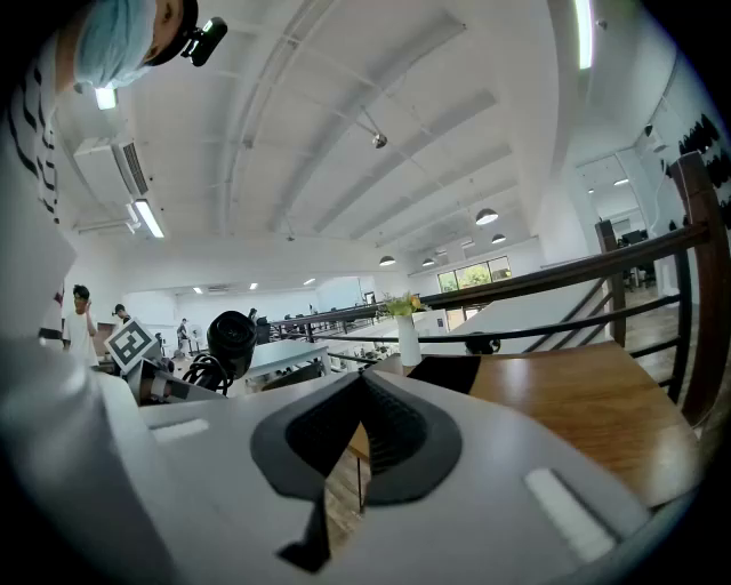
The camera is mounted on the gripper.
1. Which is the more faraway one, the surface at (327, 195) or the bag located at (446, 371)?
The surface at (327, 195)
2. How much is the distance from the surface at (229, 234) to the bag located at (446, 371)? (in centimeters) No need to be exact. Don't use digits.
Six hundred five centimetres
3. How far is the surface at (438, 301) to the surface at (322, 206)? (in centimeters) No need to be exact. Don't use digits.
Four hundred sixty-one centimetres
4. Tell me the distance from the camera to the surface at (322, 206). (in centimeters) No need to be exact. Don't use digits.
Four hundred fifty-six centimetres
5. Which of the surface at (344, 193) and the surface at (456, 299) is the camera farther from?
The surface at (344, 193)
